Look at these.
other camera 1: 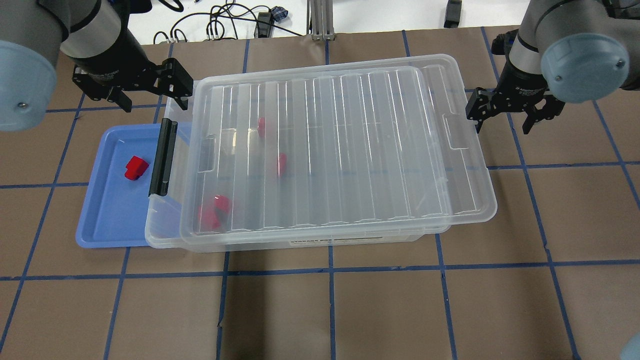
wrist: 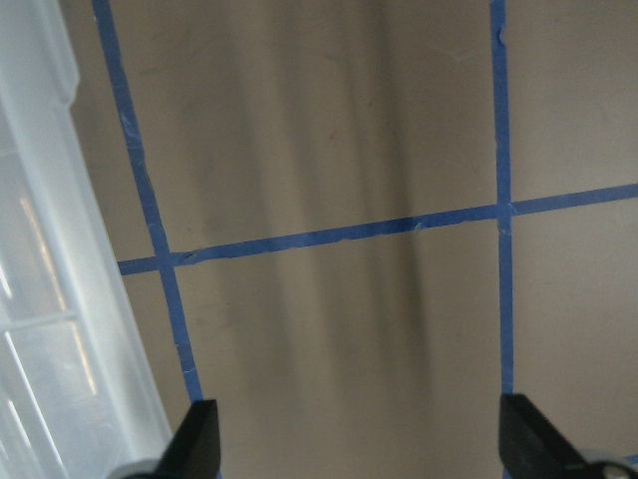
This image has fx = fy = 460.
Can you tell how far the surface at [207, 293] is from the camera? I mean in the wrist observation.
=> ~0.324 metres
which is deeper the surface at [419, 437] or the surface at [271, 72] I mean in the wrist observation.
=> The surface at [419, 437]
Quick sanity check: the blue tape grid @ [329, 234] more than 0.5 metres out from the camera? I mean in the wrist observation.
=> No
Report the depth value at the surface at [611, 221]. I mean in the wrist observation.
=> ~0.336 metres
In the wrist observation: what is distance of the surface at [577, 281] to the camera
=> ~0.347 metres
